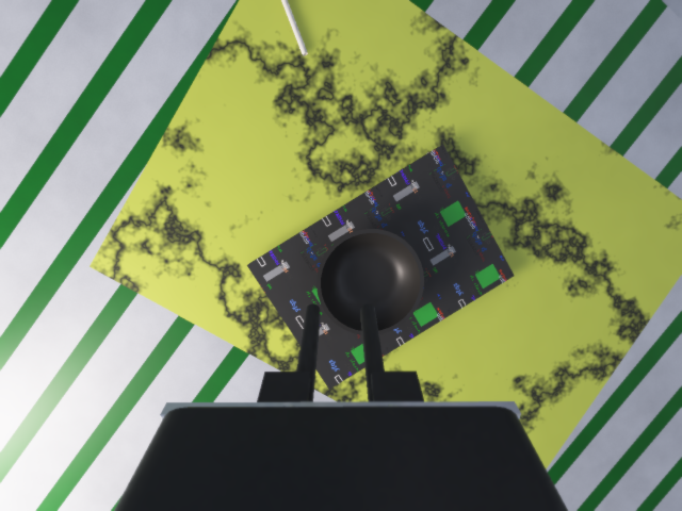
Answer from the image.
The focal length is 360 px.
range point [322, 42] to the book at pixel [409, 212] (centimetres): 14.3
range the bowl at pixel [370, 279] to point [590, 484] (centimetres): 28.9
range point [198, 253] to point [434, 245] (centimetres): 18.4
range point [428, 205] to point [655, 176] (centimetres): 19.8
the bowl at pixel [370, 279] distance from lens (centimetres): 27.4
